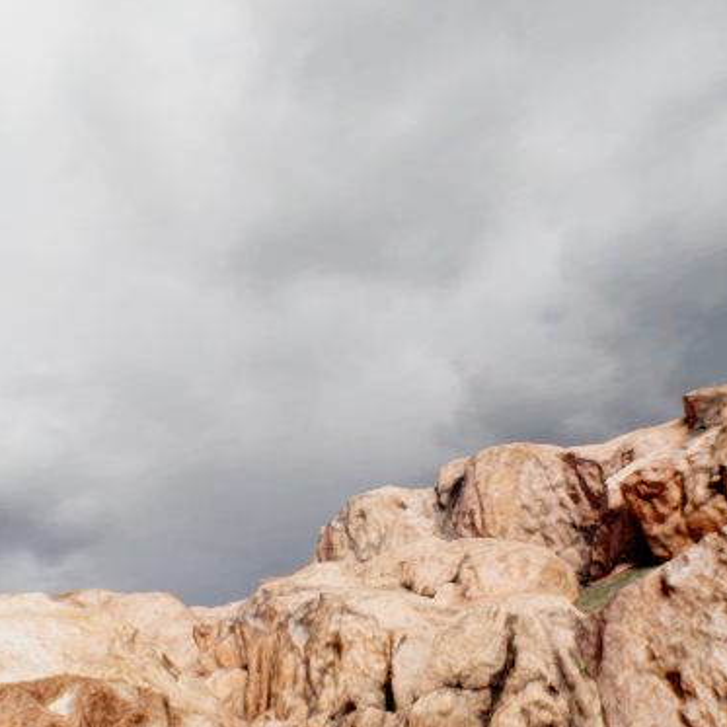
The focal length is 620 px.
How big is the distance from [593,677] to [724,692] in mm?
3595

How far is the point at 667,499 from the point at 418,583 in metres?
31.6

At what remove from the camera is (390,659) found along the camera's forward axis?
18.9 metres

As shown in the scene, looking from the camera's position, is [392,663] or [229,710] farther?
[229,710]

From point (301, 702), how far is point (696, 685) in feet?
174

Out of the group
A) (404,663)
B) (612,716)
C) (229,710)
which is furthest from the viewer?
(229,710)

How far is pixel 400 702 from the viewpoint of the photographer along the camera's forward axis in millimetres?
17726

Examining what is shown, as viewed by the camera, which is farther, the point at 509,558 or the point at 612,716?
the point at 509,558

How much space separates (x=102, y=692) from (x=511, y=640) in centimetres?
3255

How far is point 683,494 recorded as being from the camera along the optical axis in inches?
2597

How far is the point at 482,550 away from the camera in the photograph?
248 feet

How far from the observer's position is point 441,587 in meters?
73.9

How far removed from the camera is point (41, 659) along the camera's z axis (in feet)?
148

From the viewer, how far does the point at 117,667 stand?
4661cm

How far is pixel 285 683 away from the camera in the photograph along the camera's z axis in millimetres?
59101

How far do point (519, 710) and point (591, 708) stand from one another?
238cm

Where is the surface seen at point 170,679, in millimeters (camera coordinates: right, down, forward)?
(-15777, 26272, 48505)

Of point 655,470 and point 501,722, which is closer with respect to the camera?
point 501,722

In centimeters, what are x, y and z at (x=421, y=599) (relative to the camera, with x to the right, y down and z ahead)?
(739, 3002, 7363)

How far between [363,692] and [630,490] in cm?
6255

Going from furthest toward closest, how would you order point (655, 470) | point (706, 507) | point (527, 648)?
point (655, 470) → point (706, 507) → point (527, 648)

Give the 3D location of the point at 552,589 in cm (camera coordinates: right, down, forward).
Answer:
(2214, 2684, 6803)

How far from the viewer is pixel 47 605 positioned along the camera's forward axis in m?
51.9
